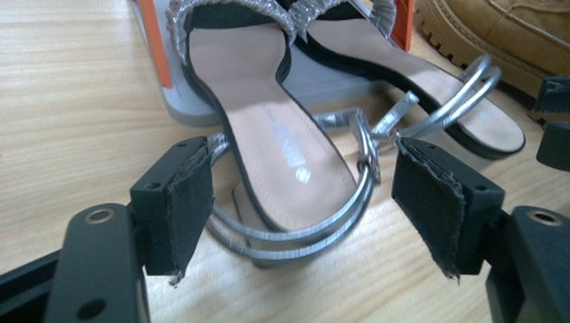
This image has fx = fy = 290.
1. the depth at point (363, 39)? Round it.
0.27 metres
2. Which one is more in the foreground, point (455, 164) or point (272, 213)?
point (455, 164)
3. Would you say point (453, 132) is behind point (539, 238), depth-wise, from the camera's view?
yes
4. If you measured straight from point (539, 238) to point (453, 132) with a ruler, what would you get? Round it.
0.15 metres
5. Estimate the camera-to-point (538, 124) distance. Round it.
0.30 metres
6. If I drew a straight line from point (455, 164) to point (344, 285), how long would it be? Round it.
0.11 metres
